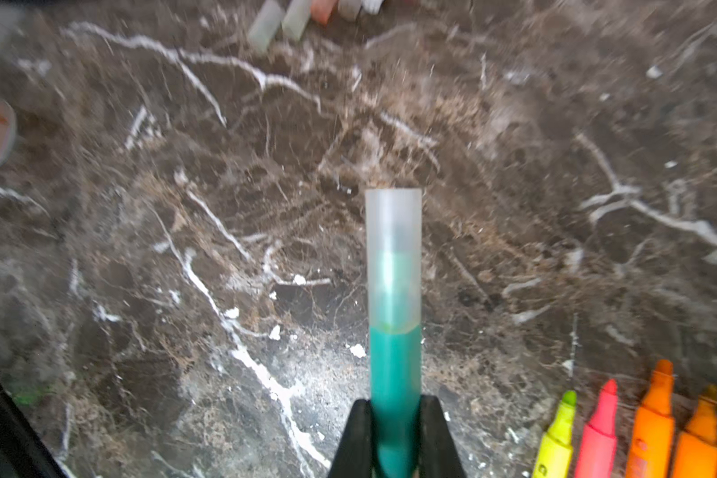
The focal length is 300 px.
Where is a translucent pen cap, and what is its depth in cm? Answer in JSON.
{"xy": [393, 205], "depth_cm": 7.5}
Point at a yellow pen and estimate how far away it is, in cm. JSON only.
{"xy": [556, 450], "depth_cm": 16.2}
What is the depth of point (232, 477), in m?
0.210
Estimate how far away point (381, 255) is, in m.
0.077
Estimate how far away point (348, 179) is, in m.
0.221
